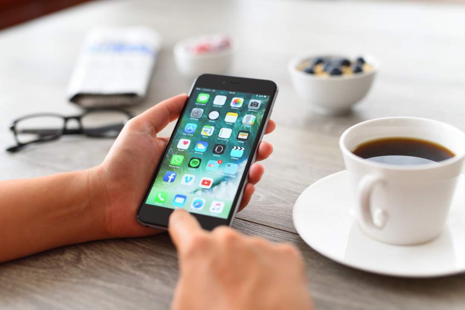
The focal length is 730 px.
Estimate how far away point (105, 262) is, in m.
0.630
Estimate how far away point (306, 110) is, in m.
0.890
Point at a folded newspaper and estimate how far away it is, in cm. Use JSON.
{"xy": [114, 66], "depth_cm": 100.1}
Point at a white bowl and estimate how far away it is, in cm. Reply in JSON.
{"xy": [332, 86], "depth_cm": 83.2}
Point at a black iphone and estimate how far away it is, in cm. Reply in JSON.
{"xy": [210, 151], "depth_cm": 66.8}
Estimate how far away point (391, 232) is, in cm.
59.4
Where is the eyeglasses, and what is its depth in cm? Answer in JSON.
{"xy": [60, 126], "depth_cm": 90.6}
